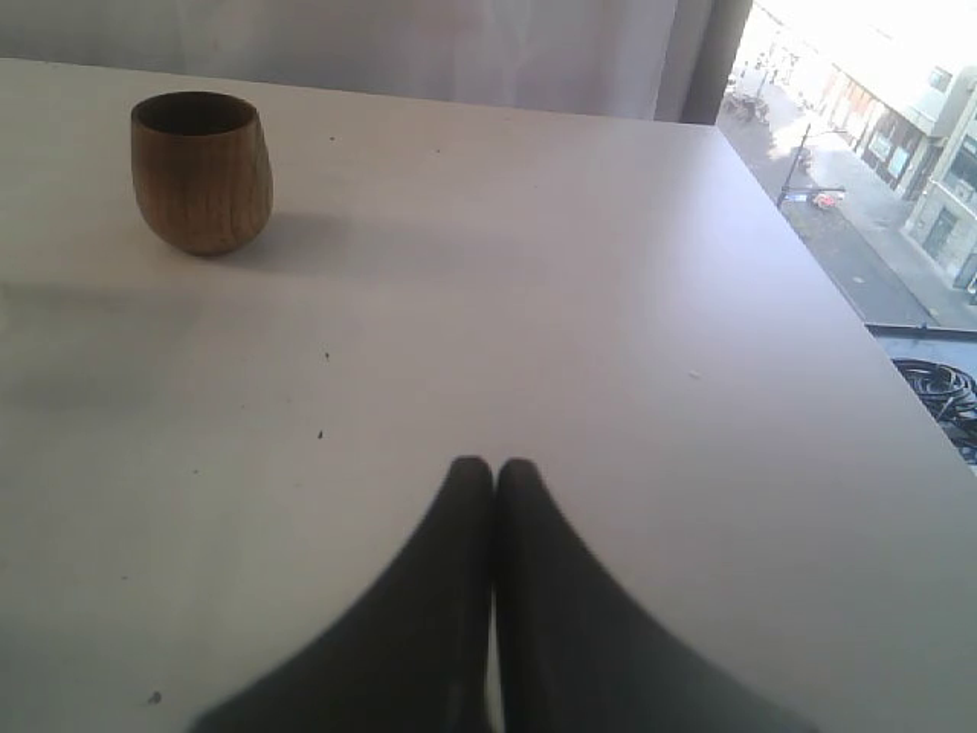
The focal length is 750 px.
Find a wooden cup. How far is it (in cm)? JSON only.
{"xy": [200, 171], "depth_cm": 41.1}
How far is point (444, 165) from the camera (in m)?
0.606
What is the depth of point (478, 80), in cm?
74.3
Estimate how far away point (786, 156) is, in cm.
191.8
